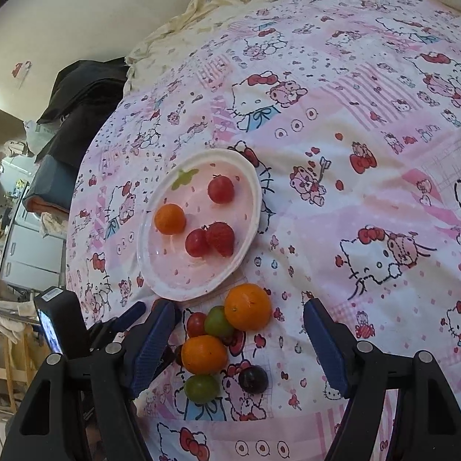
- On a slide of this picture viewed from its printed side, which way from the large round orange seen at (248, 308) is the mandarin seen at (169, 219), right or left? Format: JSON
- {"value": "left"}
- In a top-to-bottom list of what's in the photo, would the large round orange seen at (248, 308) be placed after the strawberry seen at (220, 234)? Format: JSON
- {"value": "yes"}
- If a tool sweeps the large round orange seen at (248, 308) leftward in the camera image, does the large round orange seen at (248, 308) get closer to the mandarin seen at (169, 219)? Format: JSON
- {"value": "yes"}
